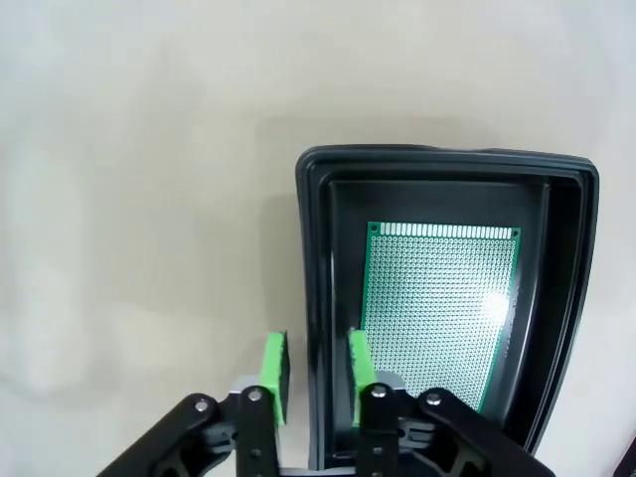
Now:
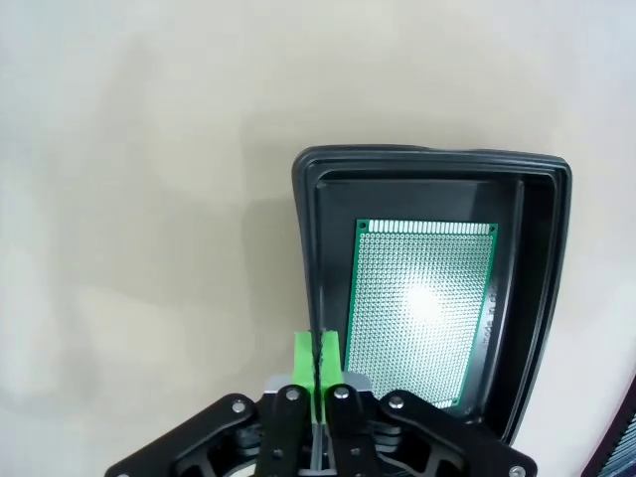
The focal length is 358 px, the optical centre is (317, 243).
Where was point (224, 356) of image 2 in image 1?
[226, 333]
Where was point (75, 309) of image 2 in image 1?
[80, 287]
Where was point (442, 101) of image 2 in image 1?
[445, 59]
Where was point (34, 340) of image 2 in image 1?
[42, 320]
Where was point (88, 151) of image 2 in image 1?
[92, 128]
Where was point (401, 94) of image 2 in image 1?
[401, 53]
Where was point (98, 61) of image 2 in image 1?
[101, 42]
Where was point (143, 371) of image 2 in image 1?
[146, 350]
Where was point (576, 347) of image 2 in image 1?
[609, 330]
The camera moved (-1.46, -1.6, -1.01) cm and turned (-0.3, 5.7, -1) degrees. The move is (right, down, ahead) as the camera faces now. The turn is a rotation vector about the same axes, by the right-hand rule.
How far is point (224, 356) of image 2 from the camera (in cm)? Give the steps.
In image 1: (226, 333)
Lens distortion: too large to triangulate
Depth by eye ≈ 18.2 cm
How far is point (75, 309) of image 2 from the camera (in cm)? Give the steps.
In image 1: (80, 287)
Lens distortion: too large to triangulate
Depth by eye ≈ 16.8 cm
